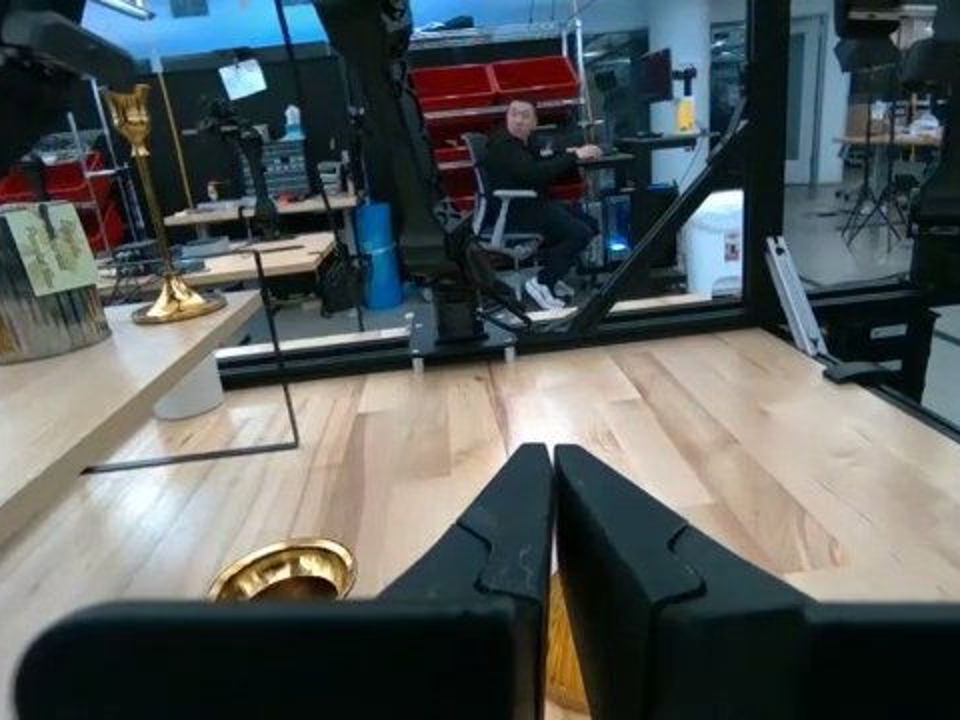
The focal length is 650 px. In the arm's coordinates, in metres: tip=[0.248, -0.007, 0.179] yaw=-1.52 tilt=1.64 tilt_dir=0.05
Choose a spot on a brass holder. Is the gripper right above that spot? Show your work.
Brass holder: pixel (183, 303)
Where the gripper would land: below the image
Gap right in the image ≈ -0.243 m
Gap up in the image ≈ 0.371 m
Image right, in the arm's axes = (cos(yaw), sin(yaw)) = (cos(-1.52), sin(-1.52)) = (0.051, -0.999)
Image up, in the arm's axes = (-sin(yaw), cos(yaw)) = (0.999, 0.051)
Move = gap right · image right + gap up · image up = -0.243 · (0.051, -0.999) + 0.371 · (0.999, 0.051) = (0.358, 0.262) m
Goal = tip + move = (0.248, -0.007) + (0.358, 0.262) = (0.606, 0.255) m
Length of the move = √(0.358² + 0.262²) = 0.444 m
Lined up (within 0.02 m)? 0.444 ≥ 0.02, so no
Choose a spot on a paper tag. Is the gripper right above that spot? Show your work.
Paper tag: pixel (59, 259)
Where the gripper would land: below the image
Gap right in the image ≈ -0.277 m
Gap up in the image ≈ 0.297 m
Image right, in the arm's axes = (cos(yaw), sin(yaw)) = (cos(-1.52), sin(-1.52)) = (0.051, -0.999)
Image up, in the arm's axes = (-sin(yaw), cos(yaw)) = (0.999, 0.051)
Move = gap right · image right + gap up · image up = -0.277 · (0.051, -0.999) + 0.297 · (0.999, 0.051) = (0.283, 0.292) m
Goal = tip + move = (0.248, -0.007) + (0.283, 0.292) = (0.531, 0.285) m
Length of the move = √(0.283² + 0.292²) = 0.407 m
Lined up (within 0.02 m)? 0.407 ≥ 0.02, so no
